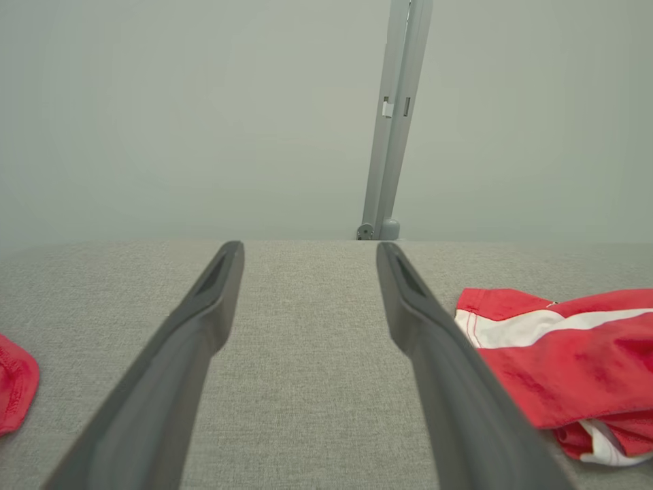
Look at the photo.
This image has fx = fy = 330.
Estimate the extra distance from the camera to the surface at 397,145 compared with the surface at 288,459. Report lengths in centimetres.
It's 48.2 centimetres deeper.

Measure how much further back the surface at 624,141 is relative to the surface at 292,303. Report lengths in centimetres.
The surface at 624,141 is 41.9 centimetres farther back.

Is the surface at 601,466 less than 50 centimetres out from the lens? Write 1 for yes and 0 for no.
1

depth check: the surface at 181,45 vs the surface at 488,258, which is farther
The surface at 181,45 sits farther back.

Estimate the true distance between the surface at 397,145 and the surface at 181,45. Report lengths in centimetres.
Around 43.5 centimetres.

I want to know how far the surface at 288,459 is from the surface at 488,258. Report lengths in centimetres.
~32.8 centimetres

